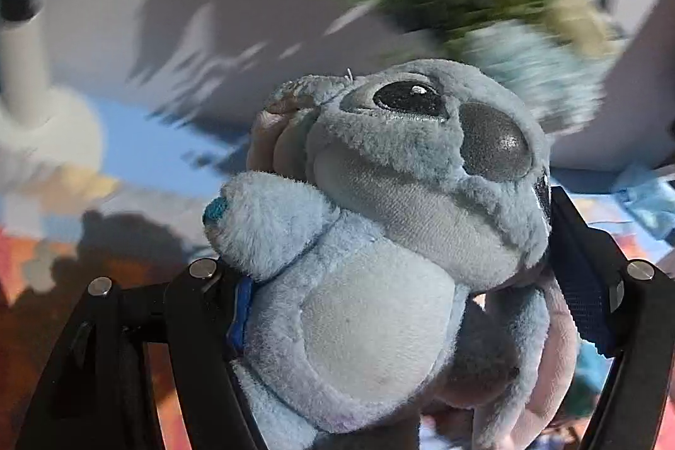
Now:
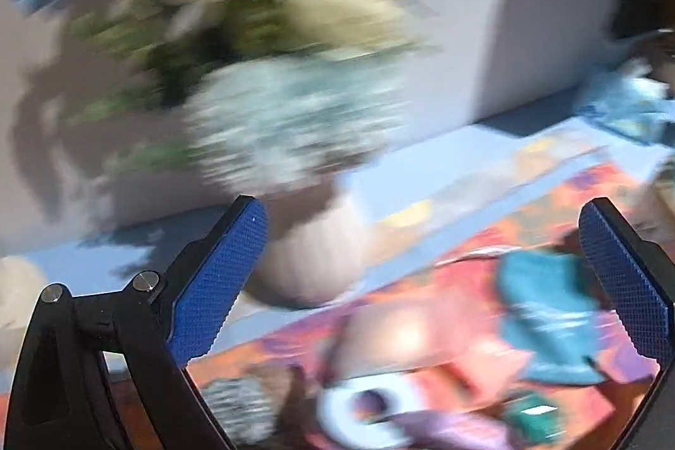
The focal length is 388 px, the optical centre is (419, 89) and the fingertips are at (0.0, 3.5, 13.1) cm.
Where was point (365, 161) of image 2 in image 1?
[556, 130]
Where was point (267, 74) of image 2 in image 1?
[537, 43]
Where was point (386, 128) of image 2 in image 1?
[580, 115]
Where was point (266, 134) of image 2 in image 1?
[531, 80]
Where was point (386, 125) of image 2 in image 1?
[581, 114]
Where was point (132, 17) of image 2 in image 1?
out of view
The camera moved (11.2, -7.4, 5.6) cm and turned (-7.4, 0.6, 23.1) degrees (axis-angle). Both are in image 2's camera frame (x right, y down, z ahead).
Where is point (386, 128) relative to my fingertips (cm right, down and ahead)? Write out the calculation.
Match in image 1: (580, 115)
Lens distortion: too large to triangulate
Estimated depth ≈ 18.2 cm
Right of the camera = (x - centre x) * depth / focal length = (386 - 419) * 18.2 / 388 = -1.5 cm
Down from the camera = (y - centre y) * depth / focal length = (128 - 89) * 18.2 / 388 = 1.8 cm
From the fingertips = (right, down, depth) - fingertips = (-1.5, 1.8, 18.2) - (0.0, 3.5, 13.1) = (-1.5, -1.7, 5.1) cm
Would closing now pinch that exact spot? no
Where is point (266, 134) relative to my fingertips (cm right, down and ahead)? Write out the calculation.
Match in image 1: (531, 80)
Lens distortion: small
Without the rotation = (531, 80) rotated by (7.4, -0.6, -23.1) degrees = (506, -13)
Disparity in x = 506 - 266 = 240 px
Pixels from centre = 506 - 419 = 87 px
Depth = (focal length * move right - pixels from centre * move ahead) / disparity = (388 * 11.2 - 87 * 5.6) / 240 = (4345.6 - 487.2) / 240 = 3858.4 / 240 = 16.1 cm
Right of the camera ≈ -6.8 cm
Down from the camera ≈ 2.0 cm
From the fingertips = (right, down, depth) - fingertips = (-6.8, 2.0, 16.1) - (0.0, 3.5, 13.1) = (-6.8, -1.5, 3.0) cm
Would closing now pinch that exact spot? no
